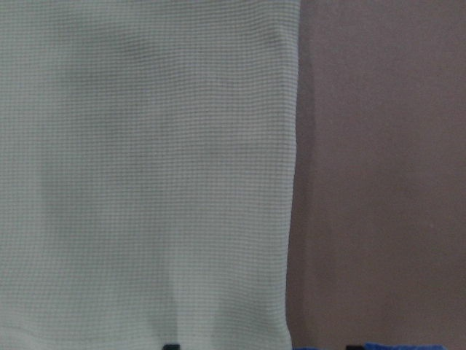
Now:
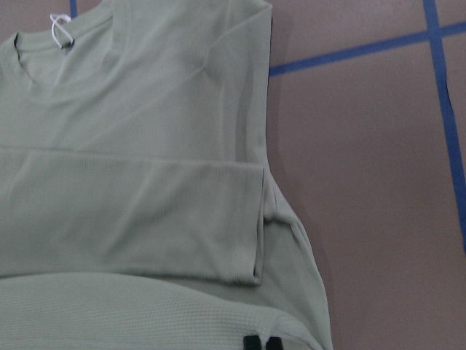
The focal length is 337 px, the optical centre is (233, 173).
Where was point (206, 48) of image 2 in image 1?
out of view
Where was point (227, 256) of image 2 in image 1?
out of view
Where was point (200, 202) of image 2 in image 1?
out of view
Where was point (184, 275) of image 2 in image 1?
out of view
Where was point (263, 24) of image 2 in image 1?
out of view
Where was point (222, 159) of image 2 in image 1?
out of view
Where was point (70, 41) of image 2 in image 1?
out of view
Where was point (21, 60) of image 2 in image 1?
out of view
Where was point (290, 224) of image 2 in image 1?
out of view
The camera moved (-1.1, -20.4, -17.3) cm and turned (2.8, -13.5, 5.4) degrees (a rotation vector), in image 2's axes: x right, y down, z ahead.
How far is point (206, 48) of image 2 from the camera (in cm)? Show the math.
Same point in image 1: out of view, so can't triangulate
Depth by eye ~ 36.6 cm
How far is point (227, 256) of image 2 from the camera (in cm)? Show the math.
Same point in image 1: out of view, so can't triangulate
Depth by eye ~ 34.8 cm
